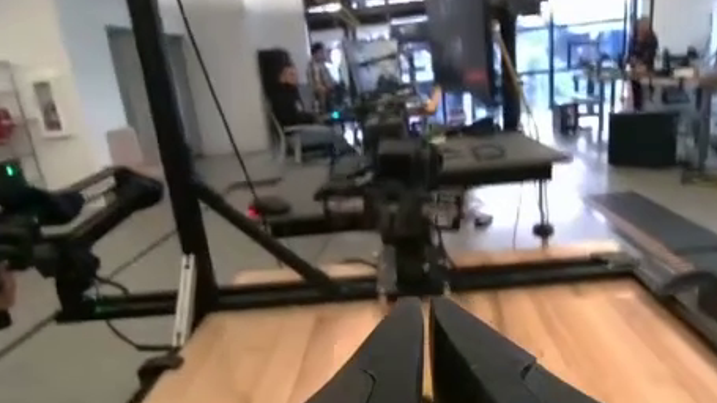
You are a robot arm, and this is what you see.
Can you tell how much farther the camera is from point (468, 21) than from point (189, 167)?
I'd say 40 centimetres.

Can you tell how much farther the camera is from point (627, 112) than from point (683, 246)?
I'd say 210 centimetres.

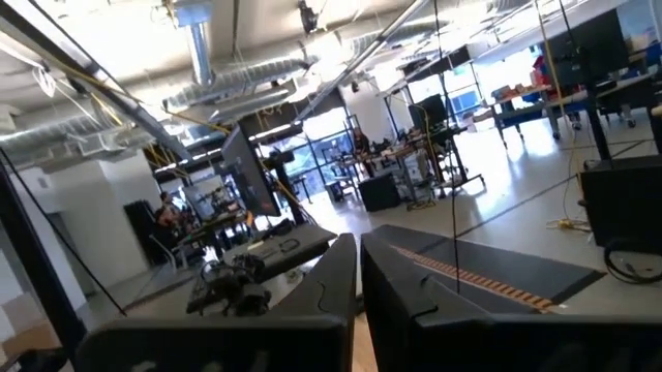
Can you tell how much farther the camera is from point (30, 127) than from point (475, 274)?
I'd say 204 centimetres.

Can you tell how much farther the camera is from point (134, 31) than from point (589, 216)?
I'd say 149 centimetres.

